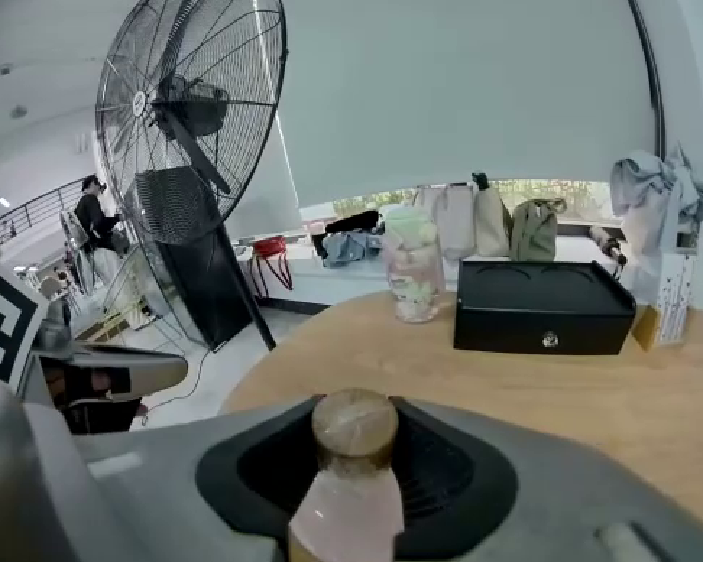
Estimate depth: the spot at pixel (551, 192). A rough figure will do.
Answer:
68 cm
Pick the nearer of the spot at pixel (528, 263) and the spot at pixel (524, 155).
Answer:
The spot at pixel (528, 263)
What's the distance to the spot at pixel (180, 350) from the camera position? A rough figure will do.
Answer:
125 cm
Please compare the spot at pixel (469, 334) and the spot at pixel (301, 234) and say which is nearer to the camera.
Answer:
The spot at pixel (469, 334)
How far is the spot at pixel (281, 338) from where the picture was taken? A rough figure will do.
Answer:
118 cm
Compute the norm of the vector from the spot at pixel (180, 350) to the spot at pixel (551, 192). A rough figure will do.
Answer:
224 cm
